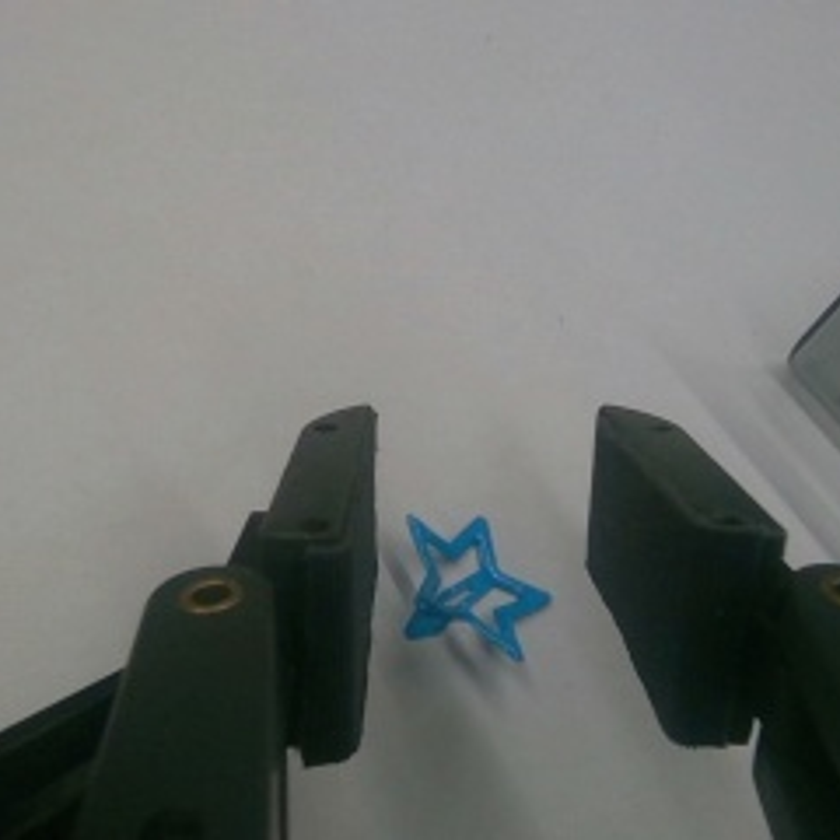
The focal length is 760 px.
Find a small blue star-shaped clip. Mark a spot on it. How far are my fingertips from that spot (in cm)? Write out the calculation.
Where the fingertips would meet: at (462, 464), depth: about 11.2 cm
Small blue star-shaped clip: at (470, 589), depth: about 13.7 cm
Forward = object depth - fingertip depth = 13.7 - 11.2 = 2.5 cm
Right of the fingertips: about 0.4 cm
Down from the fingertips: about 2.4 cm
Straight-line distance = sqrt(forward^2 + right^2 + down^2) = sqrt(2.5^2 + 0.4^2 + 2.4^2) = 3.5 cm
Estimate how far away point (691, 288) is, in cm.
20.3
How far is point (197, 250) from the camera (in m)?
0.17
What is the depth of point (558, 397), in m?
0.17
